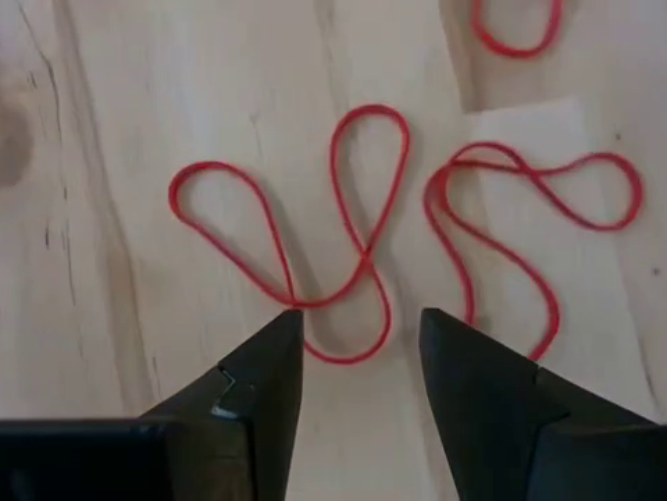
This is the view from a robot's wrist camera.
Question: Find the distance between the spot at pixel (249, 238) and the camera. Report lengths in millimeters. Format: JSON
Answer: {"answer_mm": 151}

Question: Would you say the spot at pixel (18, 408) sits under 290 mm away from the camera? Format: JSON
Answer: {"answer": true}

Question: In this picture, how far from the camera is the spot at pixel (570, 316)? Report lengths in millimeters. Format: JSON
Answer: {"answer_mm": 157}

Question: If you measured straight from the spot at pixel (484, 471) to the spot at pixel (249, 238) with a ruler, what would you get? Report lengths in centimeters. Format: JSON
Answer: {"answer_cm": 10.2}

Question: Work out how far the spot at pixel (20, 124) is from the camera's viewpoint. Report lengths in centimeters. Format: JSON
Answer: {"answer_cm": 14.8}

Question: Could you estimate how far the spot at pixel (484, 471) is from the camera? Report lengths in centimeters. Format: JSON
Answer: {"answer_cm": 7.4}

